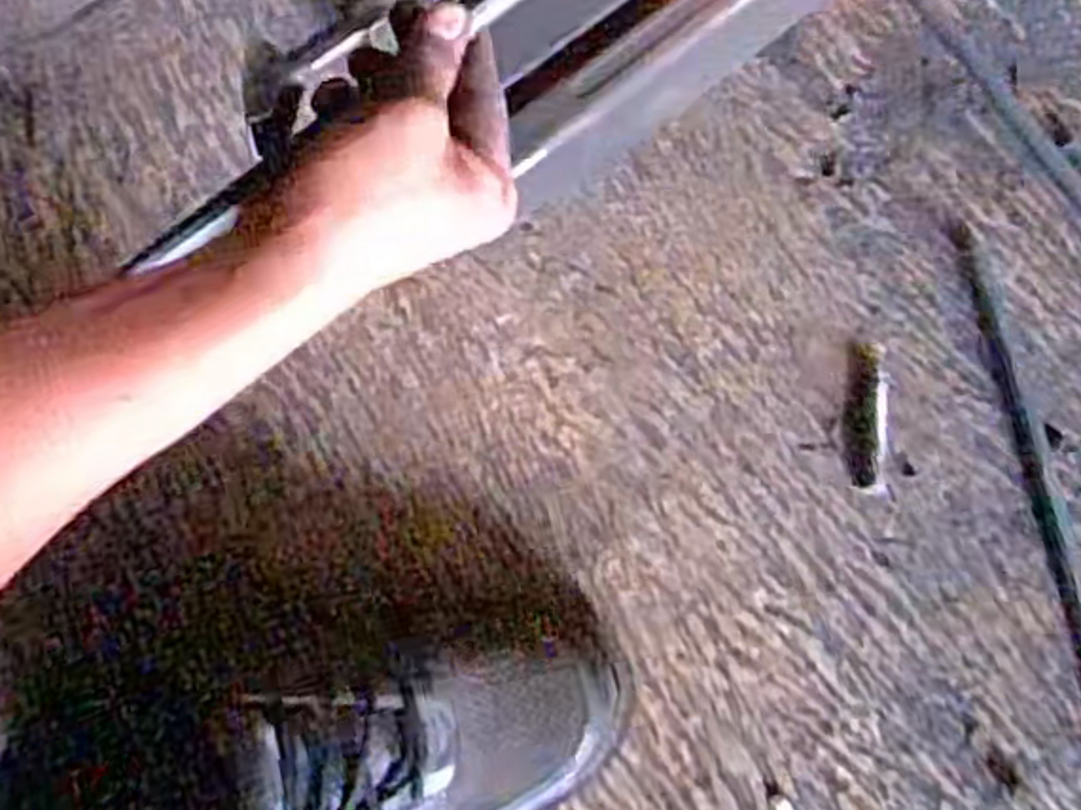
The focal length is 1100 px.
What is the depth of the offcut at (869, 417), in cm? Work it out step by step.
Edges: (867, 342), (867, 494)
Actual size ~ 7.8 cm
Size in pixels = 494 - 342 = 152 px
Distance from the camera = focal length * actual size / size in pixels = 1100 * 7.8 / 152 = 56.4 cm
